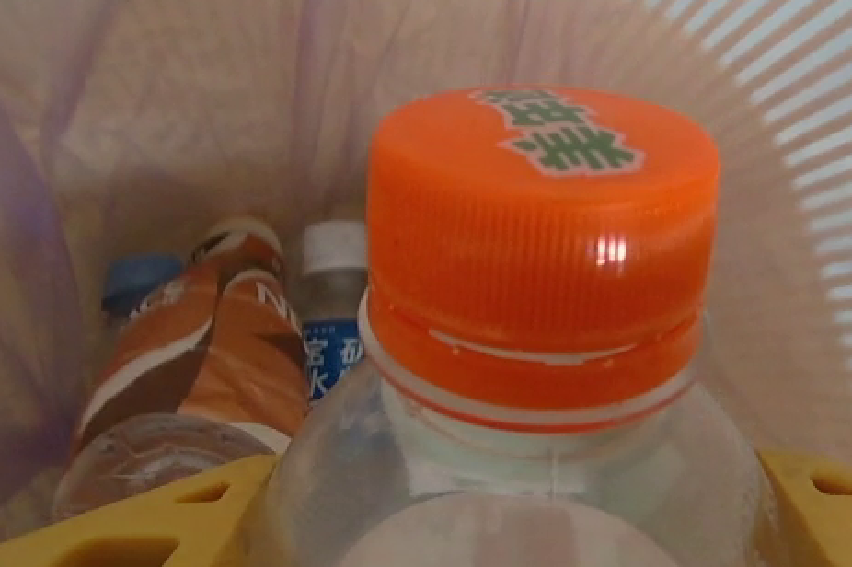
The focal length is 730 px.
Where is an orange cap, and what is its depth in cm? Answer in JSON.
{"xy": [541, 218], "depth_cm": 5.3}
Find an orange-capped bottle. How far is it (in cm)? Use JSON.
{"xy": [551, 499], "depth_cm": 6.2}
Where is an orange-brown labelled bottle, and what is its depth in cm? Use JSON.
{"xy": [203, 387], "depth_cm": 17.6}
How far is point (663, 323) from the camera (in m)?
0.06
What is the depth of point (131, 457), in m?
0.16
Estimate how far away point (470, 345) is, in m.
0.06
